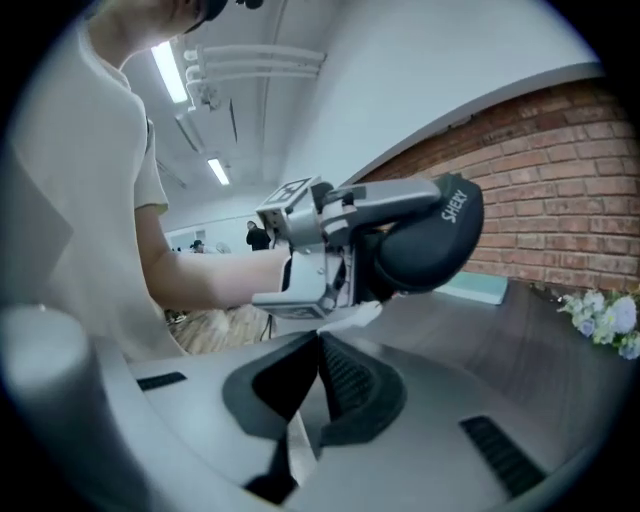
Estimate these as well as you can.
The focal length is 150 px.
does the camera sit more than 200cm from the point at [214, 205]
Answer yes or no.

yes

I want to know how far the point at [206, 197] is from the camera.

386cm

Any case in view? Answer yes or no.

yes

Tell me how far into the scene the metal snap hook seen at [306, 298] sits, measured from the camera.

not in the image

